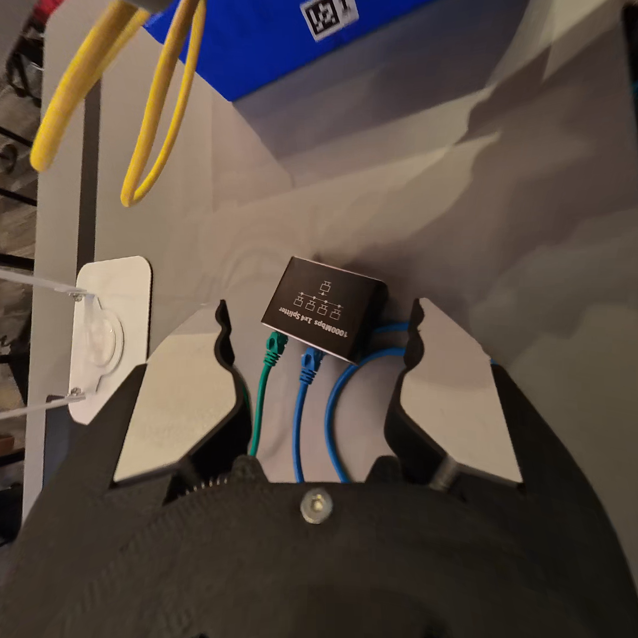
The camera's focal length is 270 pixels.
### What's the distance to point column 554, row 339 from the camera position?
17 centimeters

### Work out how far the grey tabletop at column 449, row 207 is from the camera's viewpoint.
20 centimeters

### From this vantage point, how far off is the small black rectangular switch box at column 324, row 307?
20 centimeters

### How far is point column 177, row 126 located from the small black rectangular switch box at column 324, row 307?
16 centimeters

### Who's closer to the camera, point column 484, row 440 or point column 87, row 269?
point column 484, row 440

